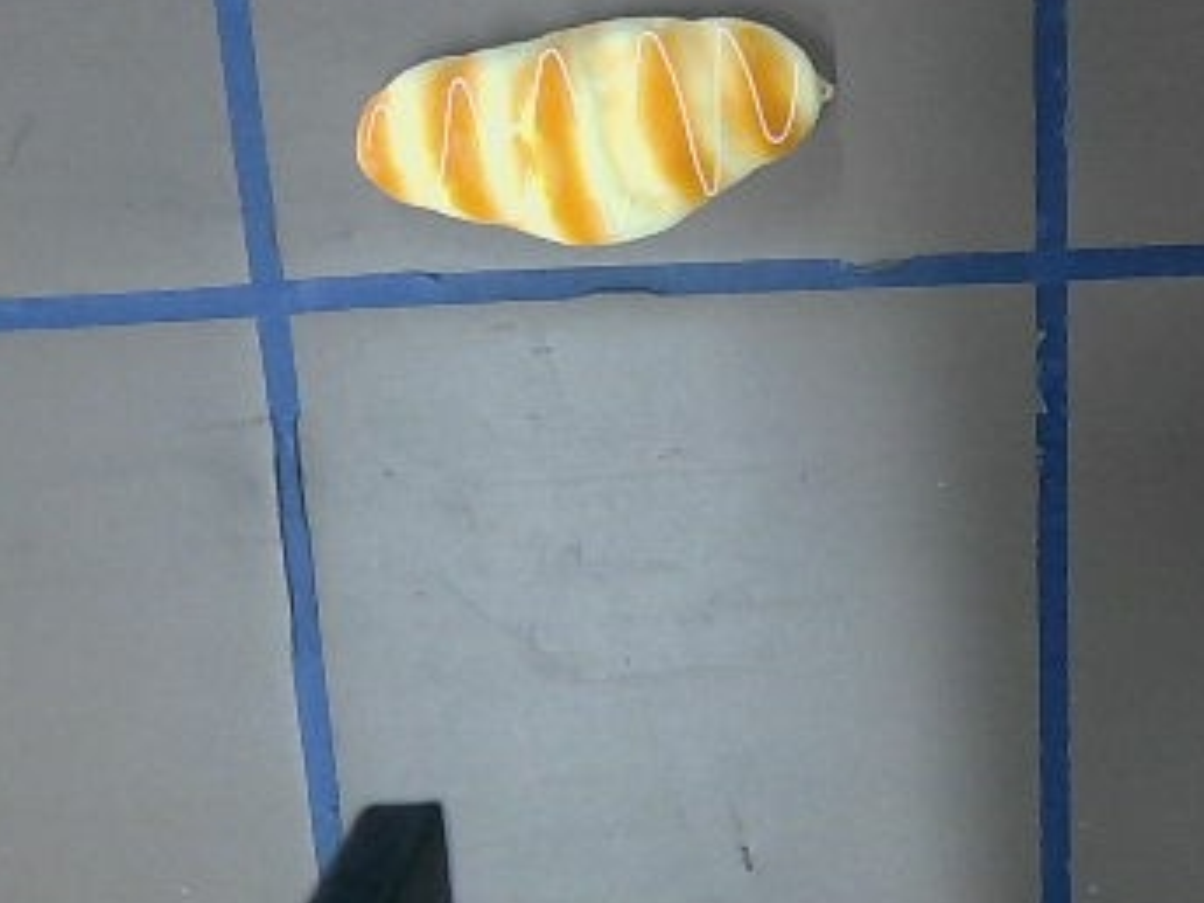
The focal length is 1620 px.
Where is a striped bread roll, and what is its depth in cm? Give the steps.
Position in the image: (593, 131)
Opposite edges: (372, 181), (832, 89)
Apparent size = sqrt((832 - 372)**2 + (181 - 89)**2) = 469 px
Actual size ~ 13.8 cm
Distance = focal length * actual size / apparent size = 1620 * 13.8 / 469 = 47.7 cm
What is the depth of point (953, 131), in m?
0.487
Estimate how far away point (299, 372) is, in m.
0.503
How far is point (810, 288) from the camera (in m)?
0.495
